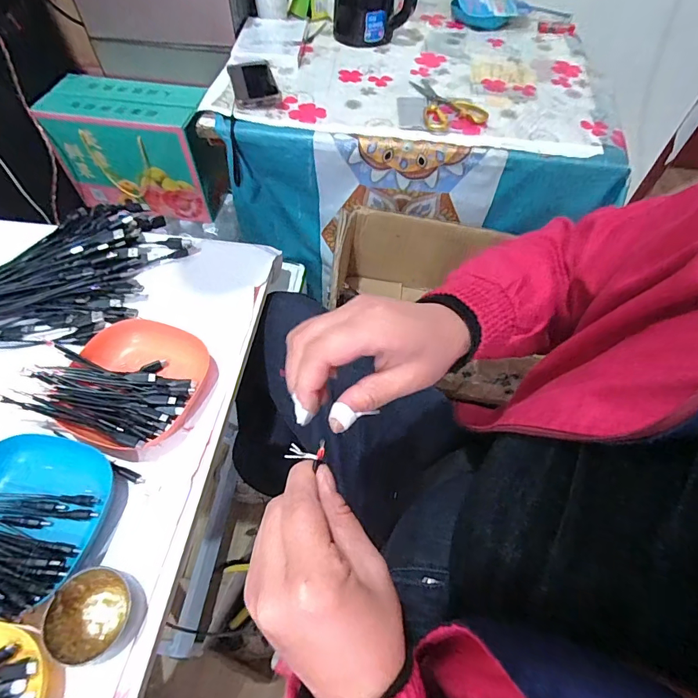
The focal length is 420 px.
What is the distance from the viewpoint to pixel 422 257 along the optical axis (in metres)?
0.856

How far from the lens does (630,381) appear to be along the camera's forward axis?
23.0cm

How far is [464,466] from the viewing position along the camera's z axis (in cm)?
41.2

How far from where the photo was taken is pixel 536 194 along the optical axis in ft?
2.406

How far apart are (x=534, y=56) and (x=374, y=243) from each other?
1.713 ft

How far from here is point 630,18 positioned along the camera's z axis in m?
1.213

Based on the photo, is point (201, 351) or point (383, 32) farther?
point (383, 32)

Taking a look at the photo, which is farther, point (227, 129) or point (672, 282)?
point (227, 129)

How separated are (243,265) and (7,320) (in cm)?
27.8

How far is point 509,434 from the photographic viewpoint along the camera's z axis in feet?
0.947

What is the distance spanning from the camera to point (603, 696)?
0.515 feet

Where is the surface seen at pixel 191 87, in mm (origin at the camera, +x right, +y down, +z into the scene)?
(-338, -559, 900)

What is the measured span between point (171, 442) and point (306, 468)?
0.770ft

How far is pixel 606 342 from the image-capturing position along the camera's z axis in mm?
272

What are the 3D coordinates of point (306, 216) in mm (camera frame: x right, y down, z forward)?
(-86, -268, 850)

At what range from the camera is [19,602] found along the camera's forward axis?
317mm

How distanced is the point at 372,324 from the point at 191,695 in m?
0.817

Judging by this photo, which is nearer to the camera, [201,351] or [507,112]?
[201,351]

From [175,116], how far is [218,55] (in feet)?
0.511

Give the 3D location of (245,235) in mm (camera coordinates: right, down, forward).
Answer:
(-217, -239, 883)

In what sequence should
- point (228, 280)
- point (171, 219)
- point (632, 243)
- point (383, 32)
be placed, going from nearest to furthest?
point (632, 243)
point (228, 280)
point (383, 32)
point (171, 219)

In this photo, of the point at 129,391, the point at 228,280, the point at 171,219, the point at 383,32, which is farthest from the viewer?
the point at 171,219

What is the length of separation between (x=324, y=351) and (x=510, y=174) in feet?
2.057
